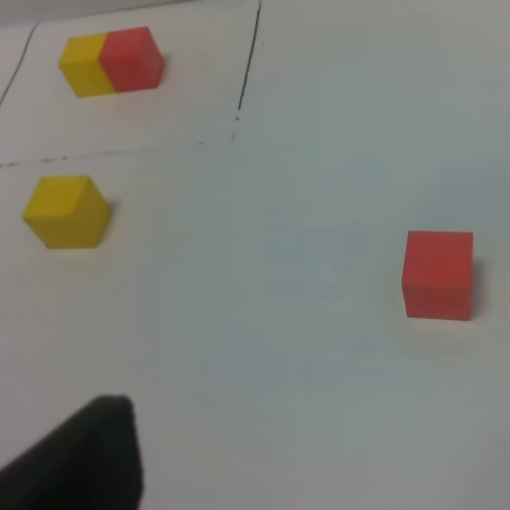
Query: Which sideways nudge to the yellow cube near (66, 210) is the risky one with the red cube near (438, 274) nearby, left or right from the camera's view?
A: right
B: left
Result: A
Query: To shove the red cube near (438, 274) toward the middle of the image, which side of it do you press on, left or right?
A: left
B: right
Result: B
